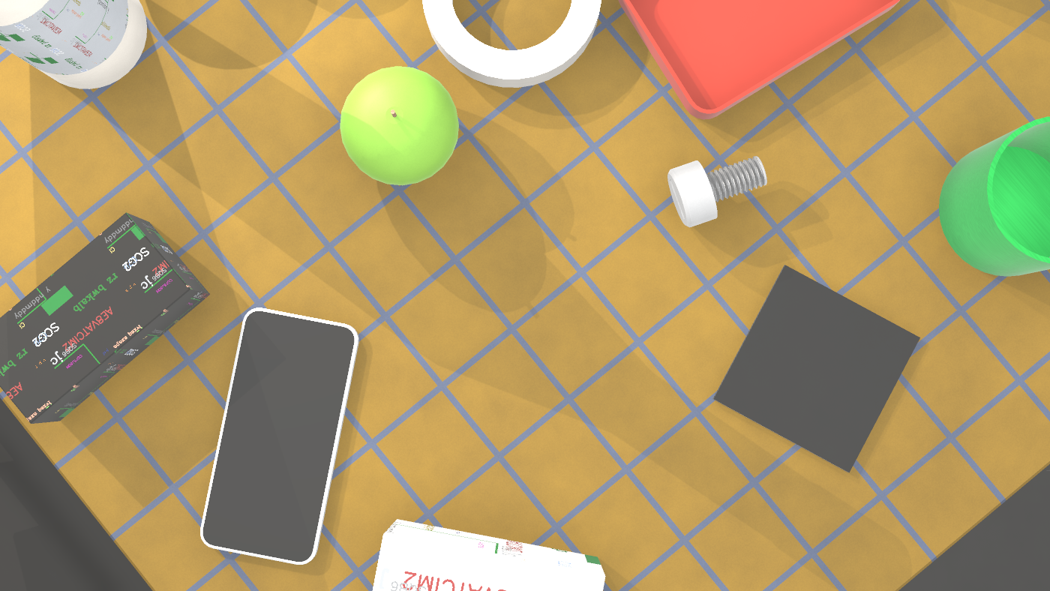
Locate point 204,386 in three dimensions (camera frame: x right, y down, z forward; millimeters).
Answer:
(-201, 57, 832)

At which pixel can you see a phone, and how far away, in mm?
[280,436], 822 mm

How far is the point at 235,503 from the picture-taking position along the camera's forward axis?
2.687 ft

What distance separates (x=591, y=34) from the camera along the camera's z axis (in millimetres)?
828

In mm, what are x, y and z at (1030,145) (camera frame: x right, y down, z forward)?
(315, -94, 824)

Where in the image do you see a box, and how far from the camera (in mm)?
(93, 319), 784 mm

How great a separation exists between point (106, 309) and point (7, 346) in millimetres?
62

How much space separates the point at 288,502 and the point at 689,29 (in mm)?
390

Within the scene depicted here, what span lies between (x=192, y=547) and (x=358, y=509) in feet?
0.35

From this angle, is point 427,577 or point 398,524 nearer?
point 427,577

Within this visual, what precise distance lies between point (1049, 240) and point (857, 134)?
0.449ft

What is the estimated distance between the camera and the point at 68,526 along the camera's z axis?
0.86m

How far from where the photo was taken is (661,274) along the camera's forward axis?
0.84 m

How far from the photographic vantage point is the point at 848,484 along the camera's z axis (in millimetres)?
828

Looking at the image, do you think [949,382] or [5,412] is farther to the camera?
[5,412]

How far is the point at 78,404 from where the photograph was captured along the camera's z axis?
82.8cm

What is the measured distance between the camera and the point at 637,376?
32.76 inches

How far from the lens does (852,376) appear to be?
82.8cm

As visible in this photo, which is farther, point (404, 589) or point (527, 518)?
point (527, 518)
